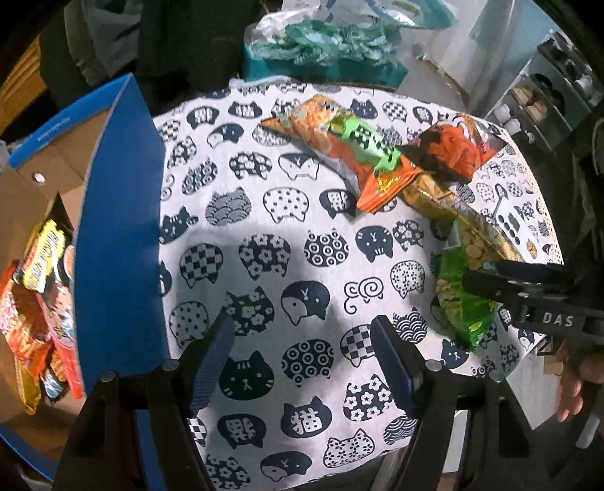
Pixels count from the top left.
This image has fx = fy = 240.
depth from camera for the surface at (x=361, y=421)
=> It's about 14.6 cm away.
What is the depth value of the surface at (x=187, y=375)?
=> Maybe 6.5 cm.
Based on this photo, what's the distance between the surface at (x=361, y=421) and the surface at (x=187, y=375)?
=> Close to 15.3 cm.
Looking at this photo, what's the depth of the surface at (x=466, y=148)?
=> It's roughly 19.8 cm from the lens.
How much farther from the camera is the surface at (x=355, y=390) than the surface at (x=433, y=381)?
=> Something like 9.8 cm.
Would you say the surface at (x=485, y=210) lies more than 61 cm from where the camera is? (yes/no)
=> no
What's the depth of the surface at (x=345, y=137) in this frame?
=> Maybe 18.4 cm.
